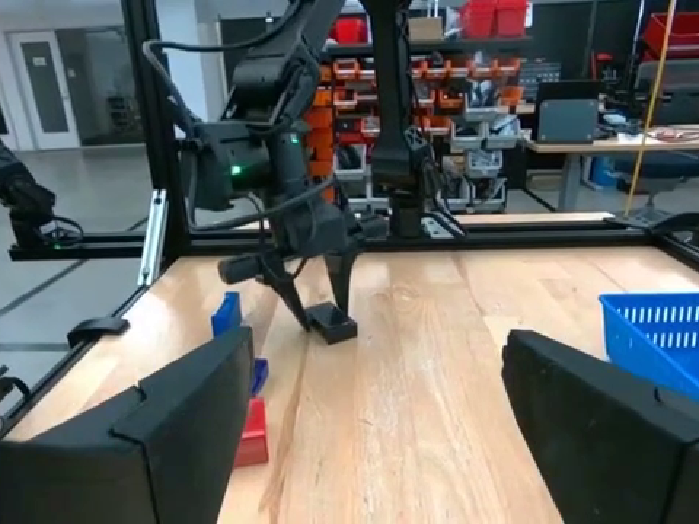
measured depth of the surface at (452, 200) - 2.33 m
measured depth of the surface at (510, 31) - 2.03 m
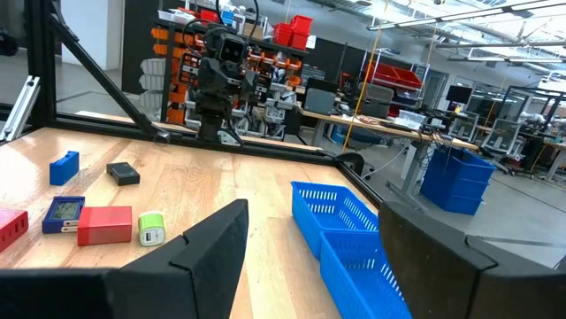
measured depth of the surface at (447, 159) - 3.03 m
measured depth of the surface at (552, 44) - 4.36 m
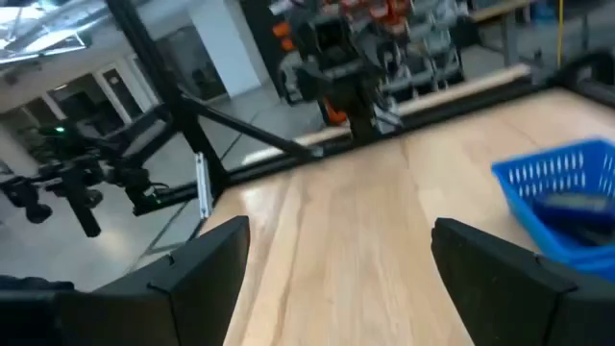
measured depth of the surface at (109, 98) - 4.84 m
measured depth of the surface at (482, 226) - 0.37 m
